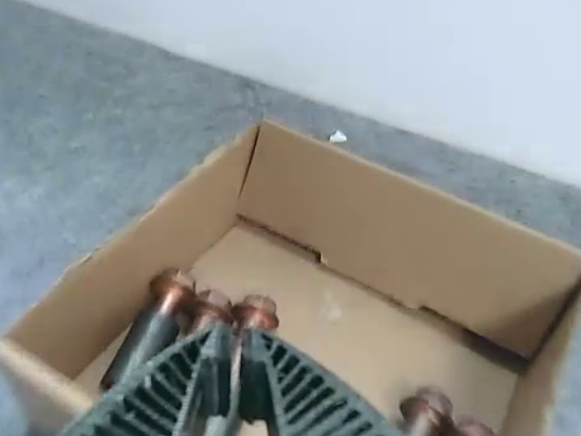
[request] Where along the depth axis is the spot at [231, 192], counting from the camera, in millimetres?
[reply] 271 mm
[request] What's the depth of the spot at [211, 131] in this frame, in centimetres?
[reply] 34.2 cm
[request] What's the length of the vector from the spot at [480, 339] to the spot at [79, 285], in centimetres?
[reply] 16.7 cm
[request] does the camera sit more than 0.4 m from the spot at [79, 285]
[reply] no
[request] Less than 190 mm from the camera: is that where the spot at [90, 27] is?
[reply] no
